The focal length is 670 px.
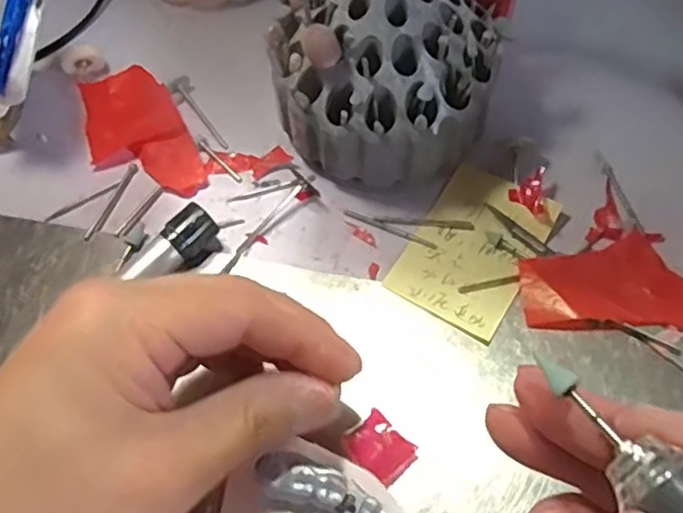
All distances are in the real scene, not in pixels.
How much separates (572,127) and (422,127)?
9.7 centimetres

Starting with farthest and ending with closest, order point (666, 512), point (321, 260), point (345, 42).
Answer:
1. point (321, 260)
2. point (345, 42)
3. point (666, 512)

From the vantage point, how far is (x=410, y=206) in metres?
0.314

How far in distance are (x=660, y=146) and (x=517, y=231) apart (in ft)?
0.282

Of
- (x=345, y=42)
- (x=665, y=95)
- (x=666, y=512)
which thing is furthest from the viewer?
(x=665, y=95)

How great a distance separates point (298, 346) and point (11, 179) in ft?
0.672

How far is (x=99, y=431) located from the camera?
179mm

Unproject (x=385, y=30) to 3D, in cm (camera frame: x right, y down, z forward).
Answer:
(1.8, -9.1, 26.2)

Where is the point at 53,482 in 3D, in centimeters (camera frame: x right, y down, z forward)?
(-7.3, 5.7, 17.6)

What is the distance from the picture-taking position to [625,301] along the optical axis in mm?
285

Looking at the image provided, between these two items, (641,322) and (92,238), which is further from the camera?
(92,238)

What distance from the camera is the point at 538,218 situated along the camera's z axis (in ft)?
1.001

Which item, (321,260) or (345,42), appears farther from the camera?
(321,260)

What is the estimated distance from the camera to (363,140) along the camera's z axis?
28.0 centimetres

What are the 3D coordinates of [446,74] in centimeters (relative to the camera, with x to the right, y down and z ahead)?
(4.3, -7.6, 27.3)

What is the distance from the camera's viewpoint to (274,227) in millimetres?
312

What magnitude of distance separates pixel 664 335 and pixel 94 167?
26.8cm

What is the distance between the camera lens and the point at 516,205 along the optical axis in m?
0.309

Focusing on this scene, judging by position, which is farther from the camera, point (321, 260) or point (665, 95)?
point (665, 95)

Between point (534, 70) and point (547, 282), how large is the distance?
0.119 metres

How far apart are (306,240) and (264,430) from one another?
4.59 inches

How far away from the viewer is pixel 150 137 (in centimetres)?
33.1

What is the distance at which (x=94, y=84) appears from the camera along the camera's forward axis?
0.341 meters
